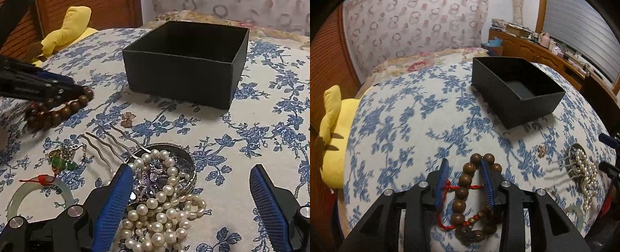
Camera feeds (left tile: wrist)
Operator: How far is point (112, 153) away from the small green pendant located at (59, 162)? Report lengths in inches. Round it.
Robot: 2 in.
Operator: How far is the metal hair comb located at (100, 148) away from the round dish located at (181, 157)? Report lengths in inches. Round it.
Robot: 3 in.
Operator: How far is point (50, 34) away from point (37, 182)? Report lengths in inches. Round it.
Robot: 24 in.
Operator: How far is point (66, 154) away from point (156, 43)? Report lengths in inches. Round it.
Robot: 8 in.
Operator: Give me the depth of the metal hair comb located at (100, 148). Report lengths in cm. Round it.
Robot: 21 cm.
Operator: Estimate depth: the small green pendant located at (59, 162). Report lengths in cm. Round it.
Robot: 20 cm.
